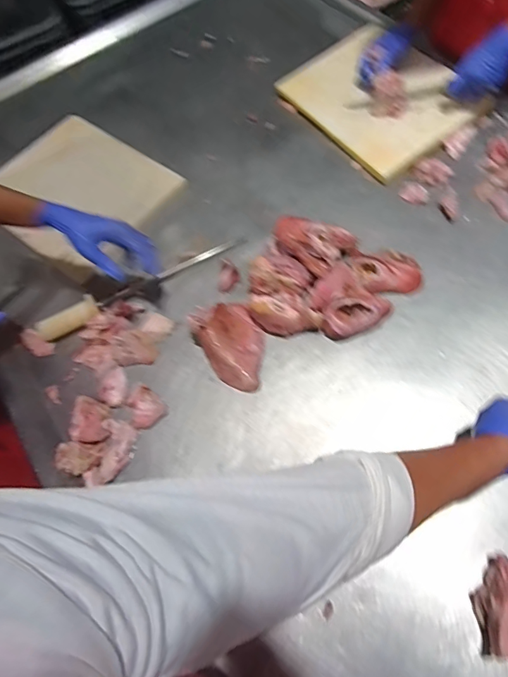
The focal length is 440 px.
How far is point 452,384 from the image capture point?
2.207 feet

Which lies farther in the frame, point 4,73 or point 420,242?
point 4,73

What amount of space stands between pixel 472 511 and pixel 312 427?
0.256 metres

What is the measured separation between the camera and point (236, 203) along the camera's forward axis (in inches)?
35.44

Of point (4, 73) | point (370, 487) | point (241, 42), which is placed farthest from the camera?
point (4, 73)

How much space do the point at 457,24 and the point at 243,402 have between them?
2.780 feet

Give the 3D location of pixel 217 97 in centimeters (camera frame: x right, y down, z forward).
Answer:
(-8.2, -56.4, 101.7)

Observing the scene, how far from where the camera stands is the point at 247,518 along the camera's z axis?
27.8 cm

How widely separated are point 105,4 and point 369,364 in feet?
3.927

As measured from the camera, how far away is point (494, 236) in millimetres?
743

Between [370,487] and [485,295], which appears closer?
[370,487]

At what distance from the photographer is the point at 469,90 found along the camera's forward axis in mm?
792

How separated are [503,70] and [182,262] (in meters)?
0.694

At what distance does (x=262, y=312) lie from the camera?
0.732 metres

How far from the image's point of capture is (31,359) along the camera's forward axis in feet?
2.647

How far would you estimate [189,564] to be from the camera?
0.236 metres

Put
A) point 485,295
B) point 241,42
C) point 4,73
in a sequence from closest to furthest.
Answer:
1. point 485,295
2. point 241,42
3. point 4,73

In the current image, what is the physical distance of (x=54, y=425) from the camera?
0.788m

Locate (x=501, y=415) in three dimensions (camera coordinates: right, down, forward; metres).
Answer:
(0.315, 0.098, 0.527)

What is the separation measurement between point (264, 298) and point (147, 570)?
0.544 metres

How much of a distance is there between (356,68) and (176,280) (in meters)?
0.599

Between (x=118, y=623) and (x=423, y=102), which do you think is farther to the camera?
(x=423, y=102)

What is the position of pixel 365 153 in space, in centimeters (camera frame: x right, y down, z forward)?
(22.9, -37.6, 85.9)
